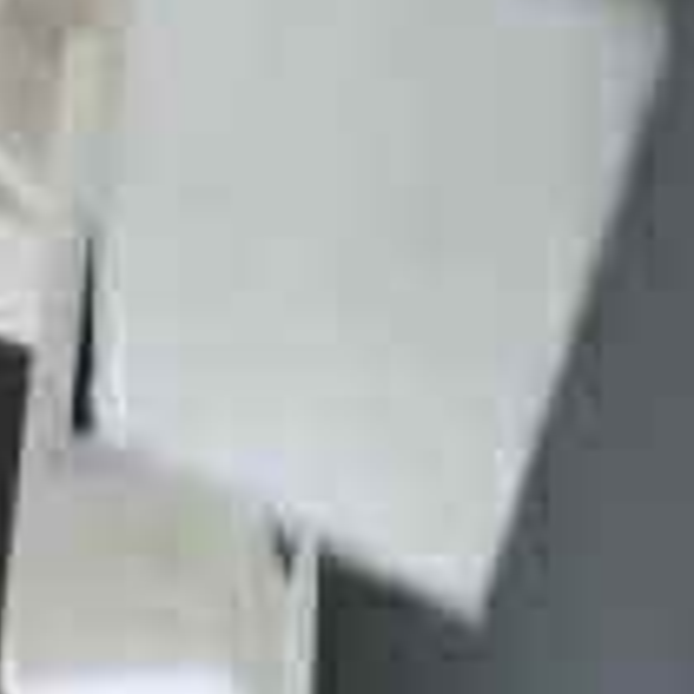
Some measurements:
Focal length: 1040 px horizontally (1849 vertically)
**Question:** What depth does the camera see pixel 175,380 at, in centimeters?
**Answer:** 8.6 centimetres.

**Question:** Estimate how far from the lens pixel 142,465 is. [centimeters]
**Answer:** Roughly 14.7 centimetres from the viewpoint.

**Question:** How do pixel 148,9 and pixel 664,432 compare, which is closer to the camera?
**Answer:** Pixel 148,9 sits closer.

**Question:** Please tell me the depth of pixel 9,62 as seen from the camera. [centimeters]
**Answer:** It's about 19.1 centimetres away.

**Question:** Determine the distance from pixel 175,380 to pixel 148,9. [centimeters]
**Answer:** About 1.9 centimetres apart.

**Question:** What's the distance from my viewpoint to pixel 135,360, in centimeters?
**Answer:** Around 8.6 centimetres.

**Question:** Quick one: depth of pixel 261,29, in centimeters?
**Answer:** Its depth is about 7.4 centimetres.

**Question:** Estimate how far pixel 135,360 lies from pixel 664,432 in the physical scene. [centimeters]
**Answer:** I'd say 18.5 centimetres.

